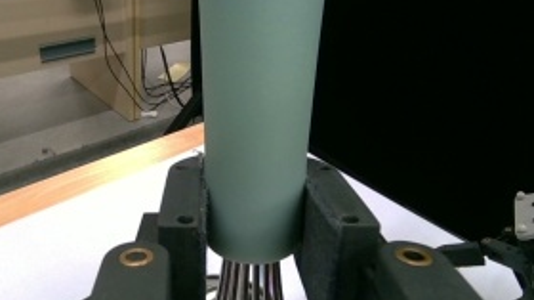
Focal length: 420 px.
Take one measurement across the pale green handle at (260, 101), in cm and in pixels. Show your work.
Actual size ≈ 2.2 cm
Endpoints: (205, 101), (311, 101)
Apparent size = 311 − 205 = 106 px
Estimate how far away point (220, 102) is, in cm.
8.3
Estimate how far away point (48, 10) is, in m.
1.399
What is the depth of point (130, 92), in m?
1.789
